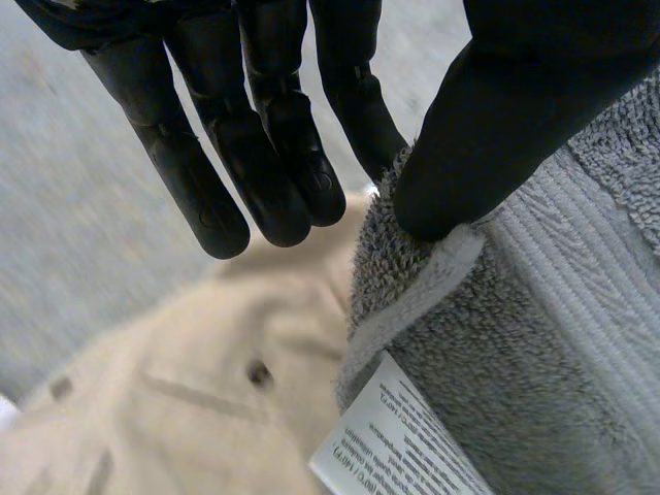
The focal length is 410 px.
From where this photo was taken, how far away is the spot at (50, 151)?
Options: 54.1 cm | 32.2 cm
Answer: 54.1 cm
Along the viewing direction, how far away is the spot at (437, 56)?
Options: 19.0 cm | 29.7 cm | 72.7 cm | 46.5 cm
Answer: 72.7 cm
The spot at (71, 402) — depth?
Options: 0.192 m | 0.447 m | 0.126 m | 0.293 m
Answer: 0.293 m
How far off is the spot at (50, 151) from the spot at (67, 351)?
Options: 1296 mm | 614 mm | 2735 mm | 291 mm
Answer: 291 mm
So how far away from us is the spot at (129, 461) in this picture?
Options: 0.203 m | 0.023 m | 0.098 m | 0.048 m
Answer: 0.203 m
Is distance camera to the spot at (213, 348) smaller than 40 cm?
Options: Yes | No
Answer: Yes
